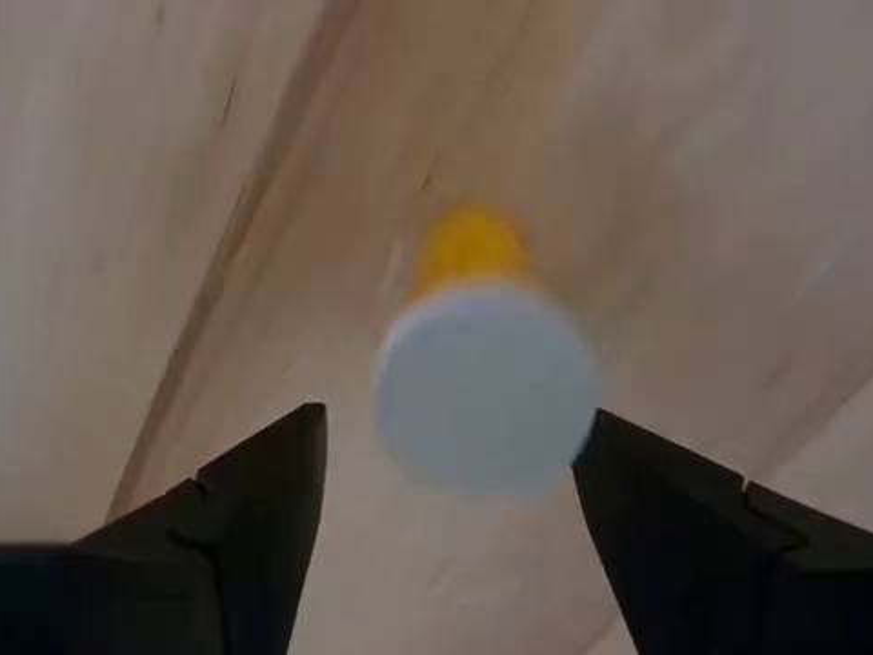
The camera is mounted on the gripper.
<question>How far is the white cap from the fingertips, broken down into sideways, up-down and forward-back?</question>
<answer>right 1 mm, up 23 mm, back 26 mm</answer>
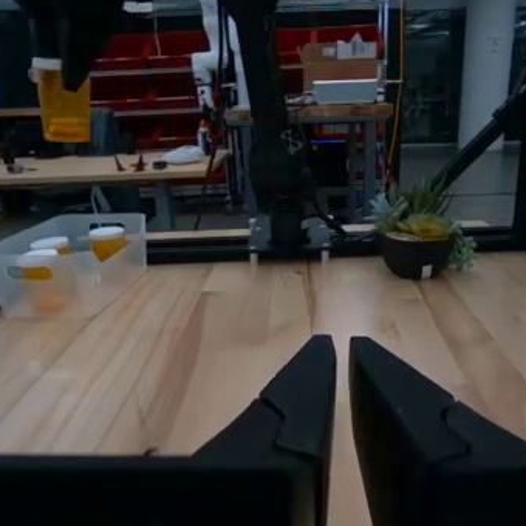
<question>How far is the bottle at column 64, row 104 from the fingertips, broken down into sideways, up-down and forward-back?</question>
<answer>left 218 mm, up 48 mm, forward 354 mm</answer>
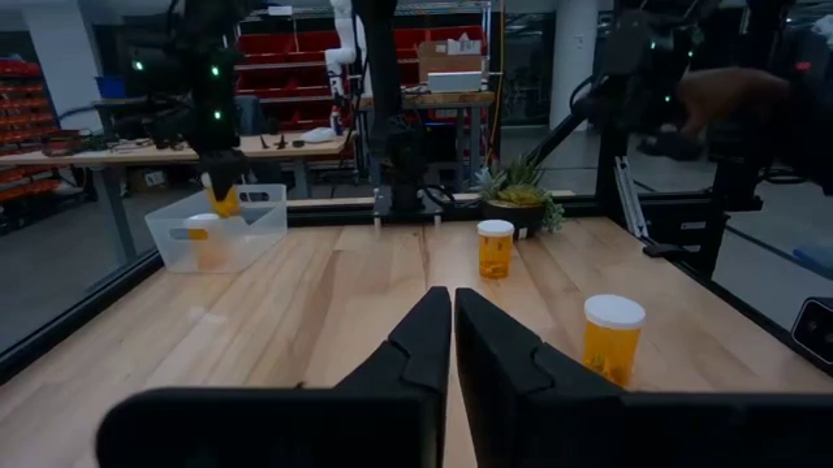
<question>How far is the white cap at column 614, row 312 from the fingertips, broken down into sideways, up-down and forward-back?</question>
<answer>right 146 mm, down 117 mm, forward 200 mm</answer>
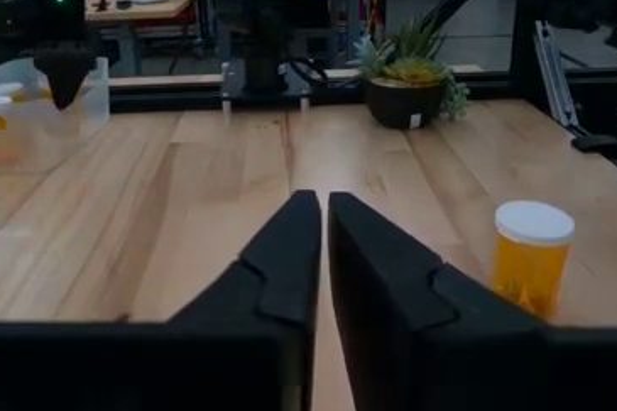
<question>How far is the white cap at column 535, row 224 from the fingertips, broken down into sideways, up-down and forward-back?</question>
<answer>right 146 mm, down 117 mm, forward 200 mm</answer>
